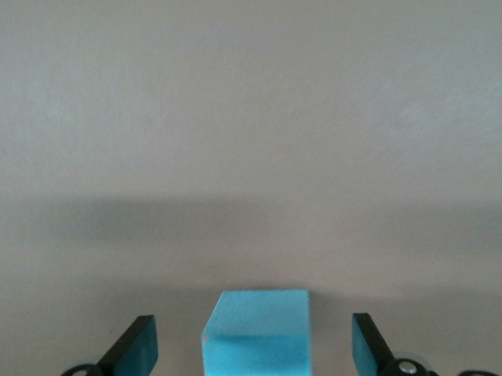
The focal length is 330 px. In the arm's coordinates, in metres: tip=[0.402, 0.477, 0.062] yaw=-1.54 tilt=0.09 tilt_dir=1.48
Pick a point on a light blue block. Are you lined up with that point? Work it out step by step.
Light blue block: pixel (256, 344)
Going straight down, the gripper lands at: (268, 276)
Gap right in the image ≈ 0.001 m
Gap up in the image ≈ -0.013 m
Image right, in the arm's axes = (cos(yaw), sin(yaw)) = (cos(-1.54), sin(-1.54)) = (0.031, -1.000)
Image up, in the arm's axes = (-sin(yaw), cos(yaw)) = (1.000, 0.031)
Move = gap right * image right + gap up * image up = 0.001 * (0.031, -1.000) + (-0.013) * (1.000, 0.031) = (-0.013, -0.001) m
New position = tip + move = (0.402, 0.477) + (-0.013, -0.001) = (0.389, 0.476) m
Distance to move = sqrt((-0.013)^2 + (-0.001)^2) = 0.013 m
Lined up (within 0.02 m)? 0.013 < 0.02, so yes
